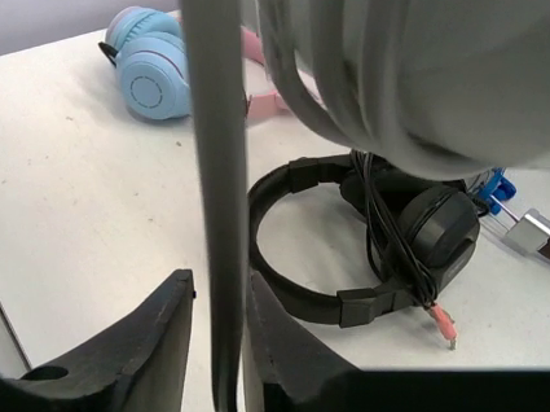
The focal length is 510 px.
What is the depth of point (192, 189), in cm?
46.0
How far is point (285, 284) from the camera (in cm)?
35.2
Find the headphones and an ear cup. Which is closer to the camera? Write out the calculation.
Headphones: at (435, 219), depth ≈ 35.0 cm
Ear cup: at (153, 60), depth ≈ 46.9 cm
Depths: 35.0 < 46.9
Answer: headphones
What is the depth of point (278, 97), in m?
0.512
